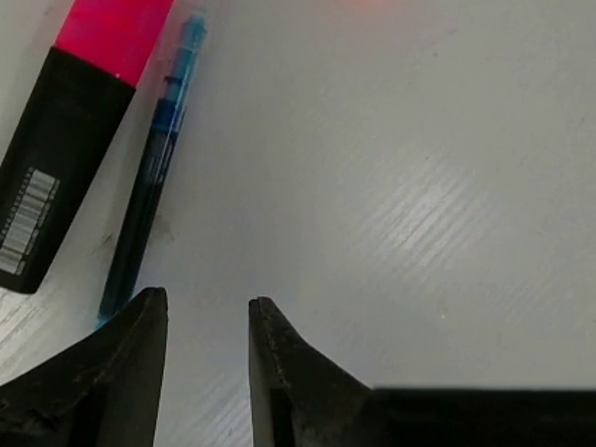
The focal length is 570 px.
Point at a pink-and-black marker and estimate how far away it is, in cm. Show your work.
Location: (100, 54)
Edges: (26, 105), (109, 145)
Size in the image = √((109 - 26)² + (145 - 105)²) = 92 px
Physical size ≈ 2.6 cm
Depth = focal length × physical size / size in the image = 570 × 2.6 / 92 = 16.1 cm
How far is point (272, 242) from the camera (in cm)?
20.1
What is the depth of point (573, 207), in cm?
22.7
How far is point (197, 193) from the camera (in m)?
0.193
